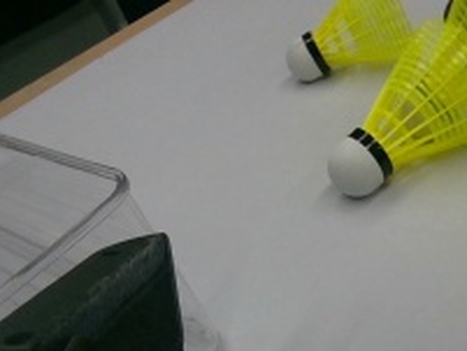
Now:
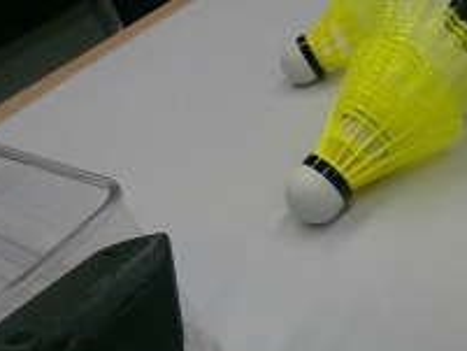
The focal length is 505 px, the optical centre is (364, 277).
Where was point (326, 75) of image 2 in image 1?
[331, 72]
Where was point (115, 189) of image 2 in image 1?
[122, 180]
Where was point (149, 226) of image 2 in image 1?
[159, 218]
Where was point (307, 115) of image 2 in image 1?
[313, 112]
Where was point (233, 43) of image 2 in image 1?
[238, 39]
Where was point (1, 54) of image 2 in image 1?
[5, 50]
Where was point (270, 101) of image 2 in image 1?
[275, 97]
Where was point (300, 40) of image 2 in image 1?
[306, 37]
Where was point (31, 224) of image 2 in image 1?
[36, 217]
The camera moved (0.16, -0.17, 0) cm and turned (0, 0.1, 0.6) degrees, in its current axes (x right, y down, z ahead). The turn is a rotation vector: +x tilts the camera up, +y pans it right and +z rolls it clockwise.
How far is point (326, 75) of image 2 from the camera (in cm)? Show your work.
In image 1: (331, 72)
Lens distortion: small
With the camera's turn undone = (331, 72) rotated by (0, -0.1, -0.6) degrees = (328, 72)
Shift in y = 72 - 75 = -3 px, too small to triangulate
Depth by eye ≈ 32.8 cm
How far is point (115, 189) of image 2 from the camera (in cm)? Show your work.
In image 1: (122, 180)
Lens distortion: small
With the camera's turn undone = (122, 180) rotated by (0, -0.1, -0.6) degrees = (120, 182)
Shift in y = 182 - 189 = -7 px, too small to triangulate
Depth by eye ≈ 13.4 cm
